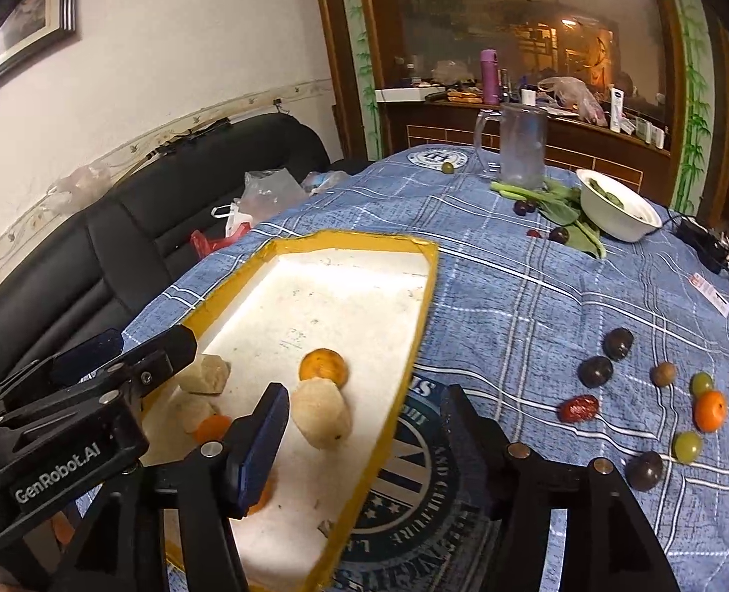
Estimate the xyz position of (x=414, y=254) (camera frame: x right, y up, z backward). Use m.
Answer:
(0.046, 0.039, -0.278)

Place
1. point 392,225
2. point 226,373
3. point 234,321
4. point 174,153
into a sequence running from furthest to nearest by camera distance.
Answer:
point 174,153
point 392,225
point 234,321
point 226,373

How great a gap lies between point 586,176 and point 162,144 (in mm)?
1311

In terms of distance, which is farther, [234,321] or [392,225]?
[392,225]

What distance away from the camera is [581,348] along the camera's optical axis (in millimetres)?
198

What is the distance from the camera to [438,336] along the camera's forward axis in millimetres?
236

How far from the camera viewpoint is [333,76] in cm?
120.4

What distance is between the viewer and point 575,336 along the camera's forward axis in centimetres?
21.5

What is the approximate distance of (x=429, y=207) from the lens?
1.328ft

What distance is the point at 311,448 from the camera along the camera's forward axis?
6.95 inches

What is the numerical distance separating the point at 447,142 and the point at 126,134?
1260 mm

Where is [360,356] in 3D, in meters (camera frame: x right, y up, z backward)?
(-0.003, -0.046, -0.233)

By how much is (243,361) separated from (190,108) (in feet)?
4.097

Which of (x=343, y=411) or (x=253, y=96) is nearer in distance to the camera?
(x=343, y=411)

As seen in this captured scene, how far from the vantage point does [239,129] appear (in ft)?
3.346

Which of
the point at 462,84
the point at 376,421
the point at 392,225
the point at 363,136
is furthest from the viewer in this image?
the point at 363,136

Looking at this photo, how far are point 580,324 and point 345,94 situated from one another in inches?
59.23

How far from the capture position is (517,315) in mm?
236

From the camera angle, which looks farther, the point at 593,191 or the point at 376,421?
the point at 593,191

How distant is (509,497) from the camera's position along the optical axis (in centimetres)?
5.8

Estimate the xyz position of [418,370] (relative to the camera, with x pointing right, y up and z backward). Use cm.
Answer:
(3.9, -5.5, -21.7)

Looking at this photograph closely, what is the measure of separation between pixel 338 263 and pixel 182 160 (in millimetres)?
941

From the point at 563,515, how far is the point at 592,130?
1.110 meters
